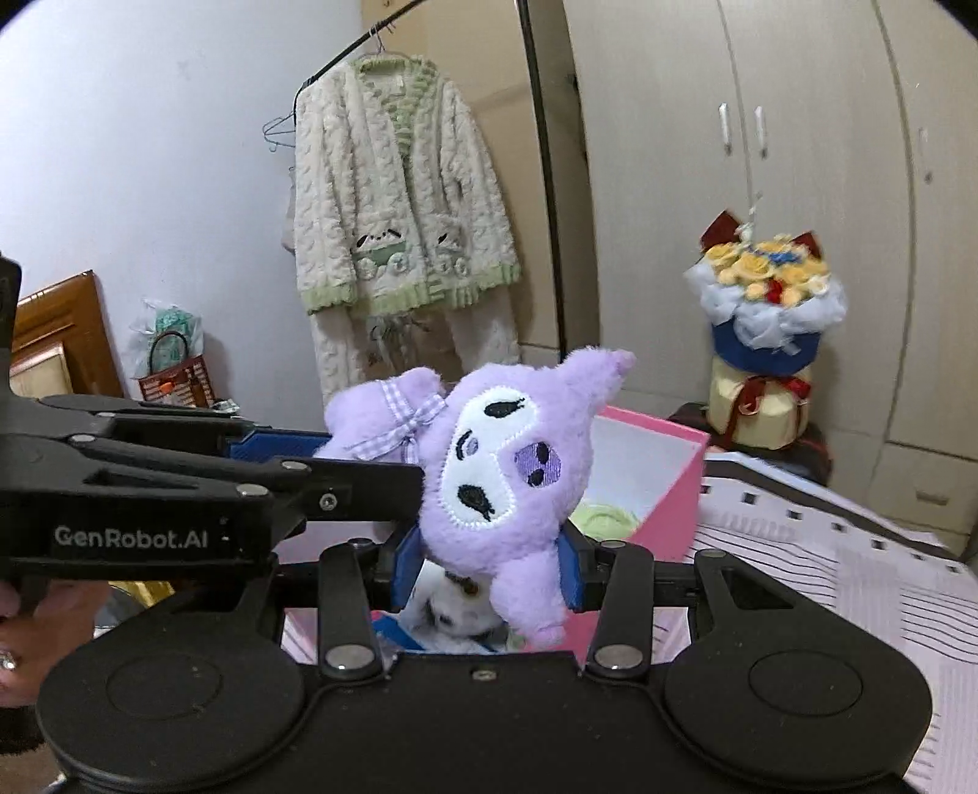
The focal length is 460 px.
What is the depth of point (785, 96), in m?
0.54
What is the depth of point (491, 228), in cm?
106.0
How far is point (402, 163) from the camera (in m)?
0.93
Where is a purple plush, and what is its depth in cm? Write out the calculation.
Position in the image: (507, 453)
Endpoints: (420, 457), (580, 498)
Size in the image = sqrt((580 - 420)**2 + (498 - 457)**2) = 165 px
Actual size ~ 5.4 cm
Distance = focal length * actual size / size in the image = 460 * 5.4 / 165 = 15.1 cm
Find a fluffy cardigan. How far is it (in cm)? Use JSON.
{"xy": [402, 224], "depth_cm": 94.2}
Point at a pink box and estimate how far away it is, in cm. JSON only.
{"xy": [647, 469], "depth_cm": 36.1}
